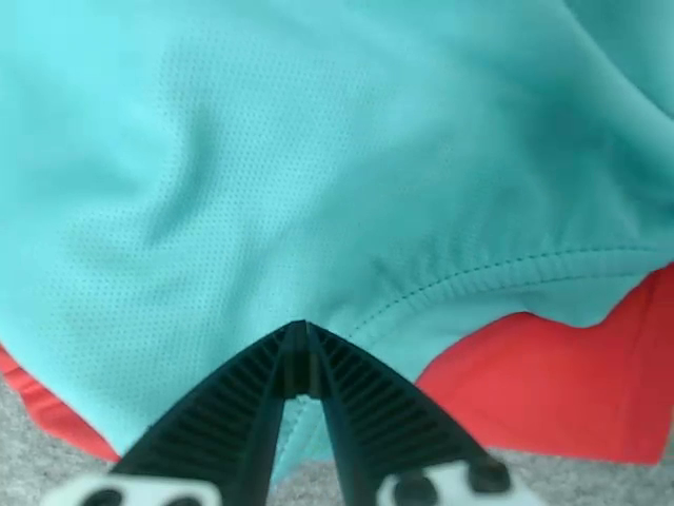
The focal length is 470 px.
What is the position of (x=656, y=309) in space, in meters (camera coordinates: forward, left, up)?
(0.148, -0.100, -0.017)

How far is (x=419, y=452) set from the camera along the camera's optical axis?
0.08 meters

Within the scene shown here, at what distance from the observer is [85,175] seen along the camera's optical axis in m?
0.12

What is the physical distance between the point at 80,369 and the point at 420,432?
0.08 meters

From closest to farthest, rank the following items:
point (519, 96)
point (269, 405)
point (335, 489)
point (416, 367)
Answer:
point (269, 405) → point (519, 96) → point (416, 367) → point (335, 489)

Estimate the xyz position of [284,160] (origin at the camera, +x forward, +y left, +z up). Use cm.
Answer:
(12.4, 1.3, 2.4)

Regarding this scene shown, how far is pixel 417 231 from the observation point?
0.14 meters

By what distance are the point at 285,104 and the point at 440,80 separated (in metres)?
0.04

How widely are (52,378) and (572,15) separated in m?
0.15

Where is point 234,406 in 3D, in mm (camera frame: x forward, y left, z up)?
(96, 20, -31)

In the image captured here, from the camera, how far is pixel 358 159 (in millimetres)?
128

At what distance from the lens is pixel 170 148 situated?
0.11 meters

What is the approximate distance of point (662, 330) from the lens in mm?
149

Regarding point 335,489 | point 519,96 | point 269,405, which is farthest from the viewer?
point 335,489

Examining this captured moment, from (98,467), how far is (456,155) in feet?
0.57

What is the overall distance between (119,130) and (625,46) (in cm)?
12.3

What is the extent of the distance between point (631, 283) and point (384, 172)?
0.08 metres

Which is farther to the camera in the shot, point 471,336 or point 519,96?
point 471,336

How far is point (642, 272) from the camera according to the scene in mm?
134

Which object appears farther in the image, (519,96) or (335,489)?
(335,489)

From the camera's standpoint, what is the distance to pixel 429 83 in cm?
12.3

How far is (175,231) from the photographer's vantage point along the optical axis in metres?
0.12

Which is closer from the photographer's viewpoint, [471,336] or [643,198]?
[643,198]
